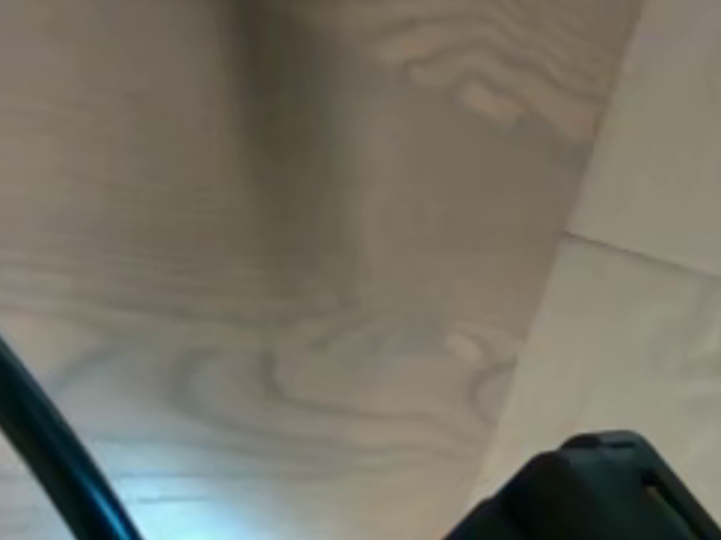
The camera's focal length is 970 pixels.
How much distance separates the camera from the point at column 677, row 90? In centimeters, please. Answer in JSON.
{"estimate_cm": 86.6}
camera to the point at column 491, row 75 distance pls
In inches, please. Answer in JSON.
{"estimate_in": 27.5}
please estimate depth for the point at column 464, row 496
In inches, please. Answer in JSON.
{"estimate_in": 36.1}
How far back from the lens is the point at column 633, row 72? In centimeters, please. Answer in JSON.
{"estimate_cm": 88.5}
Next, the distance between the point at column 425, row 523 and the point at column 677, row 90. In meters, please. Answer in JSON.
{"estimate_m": 0.427}
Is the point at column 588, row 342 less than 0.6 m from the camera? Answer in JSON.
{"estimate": false}
